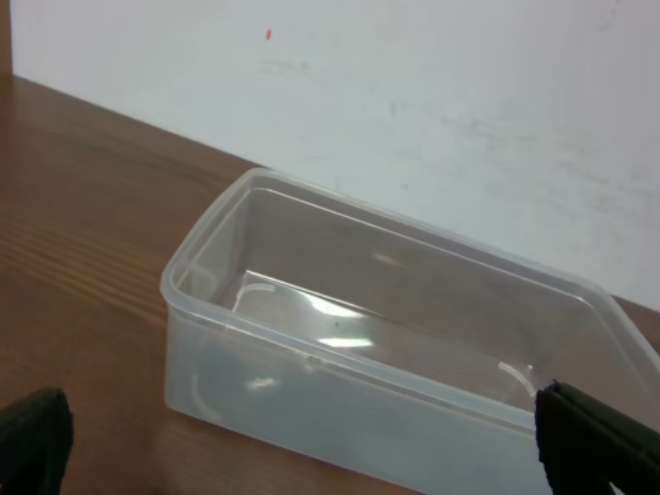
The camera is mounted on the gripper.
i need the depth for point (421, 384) 225 mm
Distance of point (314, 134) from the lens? 583 mm
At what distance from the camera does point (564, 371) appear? 386 mm
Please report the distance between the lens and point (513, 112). 532 mm
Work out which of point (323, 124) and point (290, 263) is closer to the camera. point (290, 263)
